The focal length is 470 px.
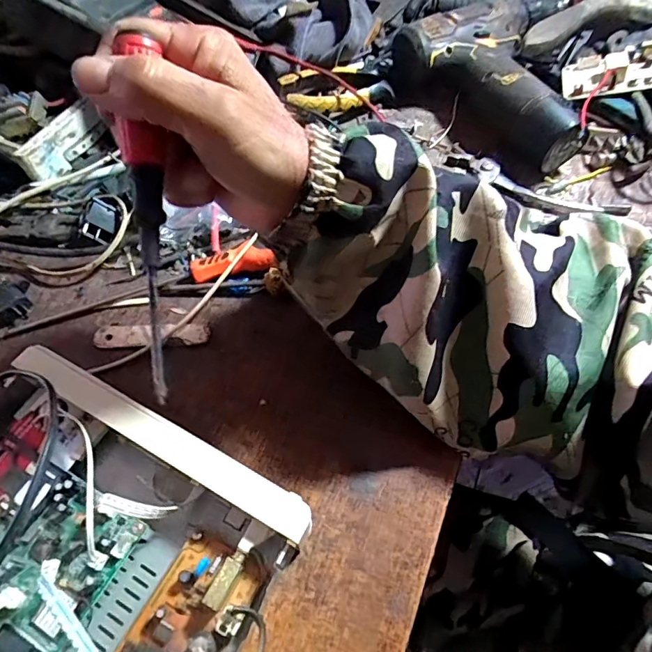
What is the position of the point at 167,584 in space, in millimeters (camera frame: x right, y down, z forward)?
(-90, 148, 267)

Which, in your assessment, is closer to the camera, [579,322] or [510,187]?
[579,322]

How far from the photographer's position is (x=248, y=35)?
46.1 centimetres

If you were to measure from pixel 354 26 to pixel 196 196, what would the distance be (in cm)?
30.3

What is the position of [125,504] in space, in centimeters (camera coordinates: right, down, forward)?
(-11.4, 10.2, 26.6)

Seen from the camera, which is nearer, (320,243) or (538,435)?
(320,243)

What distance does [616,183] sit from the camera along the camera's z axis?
0.408 m

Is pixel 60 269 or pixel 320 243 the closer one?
pixel 320 243

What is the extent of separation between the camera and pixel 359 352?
0.285 meters

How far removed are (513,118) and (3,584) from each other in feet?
1.617

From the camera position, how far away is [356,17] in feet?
1.452

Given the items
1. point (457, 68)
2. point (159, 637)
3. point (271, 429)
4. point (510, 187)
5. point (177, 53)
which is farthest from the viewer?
point (457, 68)

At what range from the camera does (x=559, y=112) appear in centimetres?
37.8

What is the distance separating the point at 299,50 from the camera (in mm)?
441

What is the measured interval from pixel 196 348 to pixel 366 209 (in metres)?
0.189

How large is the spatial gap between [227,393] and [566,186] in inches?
13.06

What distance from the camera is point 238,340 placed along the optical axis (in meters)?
0.362

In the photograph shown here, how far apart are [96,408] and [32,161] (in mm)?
277

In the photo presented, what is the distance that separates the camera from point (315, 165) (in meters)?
0.225

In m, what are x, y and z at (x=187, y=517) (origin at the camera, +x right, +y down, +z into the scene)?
(-0.087, 0.120, 0.293)

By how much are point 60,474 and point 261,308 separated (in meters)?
0.177

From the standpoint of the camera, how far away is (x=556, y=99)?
1.250ft

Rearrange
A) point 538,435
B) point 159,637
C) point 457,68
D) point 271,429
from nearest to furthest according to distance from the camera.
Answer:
point 159,637 → point 538,435 → point 271,429 → point 457,68
